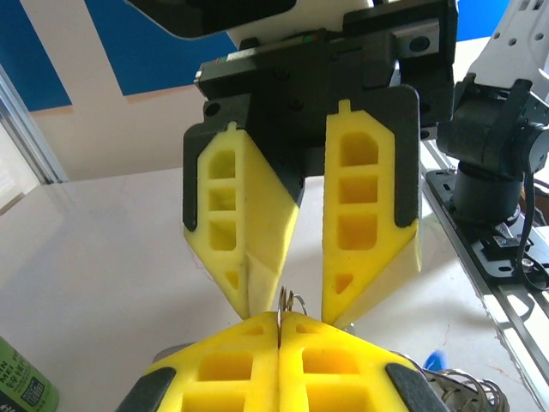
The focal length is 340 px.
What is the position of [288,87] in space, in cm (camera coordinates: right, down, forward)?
(0.5, -4.2, 12.0)

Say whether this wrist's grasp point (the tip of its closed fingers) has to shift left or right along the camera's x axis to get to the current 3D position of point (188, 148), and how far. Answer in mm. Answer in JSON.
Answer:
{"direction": "left", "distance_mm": 32}

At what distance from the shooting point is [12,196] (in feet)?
2.201

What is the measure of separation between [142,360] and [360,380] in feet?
0.994

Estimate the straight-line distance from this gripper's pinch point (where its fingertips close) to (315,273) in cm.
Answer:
27.2

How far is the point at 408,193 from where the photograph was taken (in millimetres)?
89

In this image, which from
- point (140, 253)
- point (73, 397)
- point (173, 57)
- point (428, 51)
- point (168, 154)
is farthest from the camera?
point (168, 154)

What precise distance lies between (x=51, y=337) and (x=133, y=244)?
0.146 m

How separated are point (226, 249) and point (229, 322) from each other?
0.237m

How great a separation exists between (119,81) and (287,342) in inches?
27.38

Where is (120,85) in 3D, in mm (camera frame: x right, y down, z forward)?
(-298, -231, 645)

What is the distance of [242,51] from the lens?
0.126 meters

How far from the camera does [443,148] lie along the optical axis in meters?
0.340

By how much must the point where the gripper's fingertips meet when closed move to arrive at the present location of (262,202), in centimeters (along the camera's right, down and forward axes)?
(-0.6, -3.6, 2.6)

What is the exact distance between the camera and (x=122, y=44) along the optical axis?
0.604 meters

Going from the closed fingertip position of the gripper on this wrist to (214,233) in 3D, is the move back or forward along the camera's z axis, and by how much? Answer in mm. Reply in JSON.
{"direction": "forward", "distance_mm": 20}

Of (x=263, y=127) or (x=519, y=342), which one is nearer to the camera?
(x=263, y=127)

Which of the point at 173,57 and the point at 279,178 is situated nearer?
the point at 279,178

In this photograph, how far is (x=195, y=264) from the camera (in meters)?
0.405

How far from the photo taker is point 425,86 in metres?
0.118

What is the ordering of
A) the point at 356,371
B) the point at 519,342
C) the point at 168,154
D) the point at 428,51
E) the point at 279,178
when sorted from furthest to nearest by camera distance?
the point at 168,154
the point at 519,342
the point at 279,178
the point at 428,51
the point at 356,371

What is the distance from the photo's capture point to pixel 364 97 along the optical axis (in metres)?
0.098

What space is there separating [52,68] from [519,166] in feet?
2.490

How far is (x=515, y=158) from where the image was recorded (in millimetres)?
295

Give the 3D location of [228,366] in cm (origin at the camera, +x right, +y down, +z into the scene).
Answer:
(-1.0, 3.5, 7.3)

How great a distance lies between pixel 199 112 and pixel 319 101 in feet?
1.917

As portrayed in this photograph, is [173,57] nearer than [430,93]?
No
